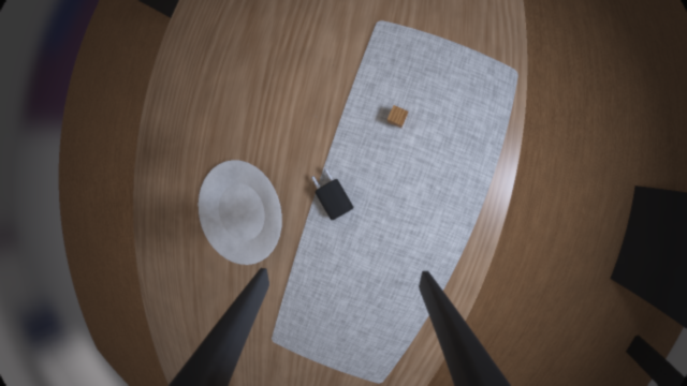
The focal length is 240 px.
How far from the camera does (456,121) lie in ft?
0.87

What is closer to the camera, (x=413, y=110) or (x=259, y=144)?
(x=413, y=110)

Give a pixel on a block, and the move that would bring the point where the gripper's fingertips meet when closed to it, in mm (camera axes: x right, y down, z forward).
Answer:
(397, 116), offset (62, -130, 151)

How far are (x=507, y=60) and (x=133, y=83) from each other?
2.12 metres

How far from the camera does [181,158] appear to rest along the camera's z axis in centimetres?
35.7

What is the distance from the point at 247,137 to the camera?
0.33 metres

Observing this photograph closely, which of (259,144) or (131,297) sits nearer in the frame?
(259,144)

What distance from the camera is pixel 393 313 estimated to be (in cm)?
30.6

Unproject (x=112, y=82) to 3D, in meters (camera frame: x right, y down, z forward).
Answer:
(-2.038, -0.979, 1.262)

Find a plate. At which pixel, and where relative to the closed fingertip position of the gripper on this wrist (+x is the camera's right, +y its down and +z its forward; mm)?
(239, 212), offset (-154, -13, 224)

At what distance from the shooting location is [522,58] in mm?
237

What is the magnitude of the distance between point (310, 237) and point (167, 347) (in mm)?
593

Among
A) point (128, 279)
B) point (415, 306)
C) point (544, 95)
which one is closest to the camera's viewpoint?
point (415, 306)

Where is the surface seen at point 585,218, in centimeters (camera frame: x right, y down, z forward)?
(115.3, 12.0, 73.3)

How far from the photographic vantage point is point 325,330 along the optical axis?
33.0 cm

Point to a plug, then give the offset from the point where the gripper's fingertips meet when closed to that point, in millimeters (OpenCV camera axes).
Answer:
(333, 197), offset (-12, -37, 171)

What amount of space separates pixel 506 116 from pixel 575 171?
970 millimetres

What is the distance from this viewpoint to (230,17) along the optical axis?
1.033ft

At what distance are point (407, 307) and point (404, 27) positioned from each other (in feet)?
1.26

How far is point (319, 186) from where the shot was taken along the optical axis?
0.969 feet
